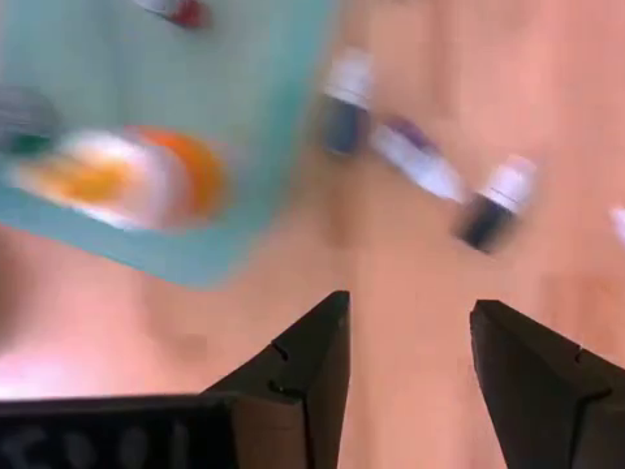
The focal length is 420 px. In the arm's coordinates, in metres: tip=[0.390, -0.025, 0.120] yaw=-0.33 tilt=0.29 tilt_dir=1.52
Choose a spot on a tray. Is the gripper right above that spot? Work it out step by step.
Tray: at (237, 111)
Going straight down, the gripper lands at: (415, 261)
Gap right in the picture: about -0.090 m
Gap up in the picture: about 0.077 m
Picture right, in the arm's axes = (cos(yaw), sin(yaw)) = (cos(-0.33), sin(-0.33)) = (0.946, -0.324)
Picture up, in the arm's axes = (-sin(yaw), cos(yaw)) = (0.324, 0.946)
Move = gap right * picture right + gap up * picture up = -0.090 * (0.946, -0.324) + 0.077 * (0.324, 0.946) = (-0.060, 0.102) m
New position = tip + move = (0.390, -0.025) + (-0.060, 0.102) = (0.330, 0.077) m
Distance to move = sqrt((-0.060)^2 + 0.102^2) = 0.118 m
Lined up (within 0.02 m)? 0.118 >= 0.02, so no
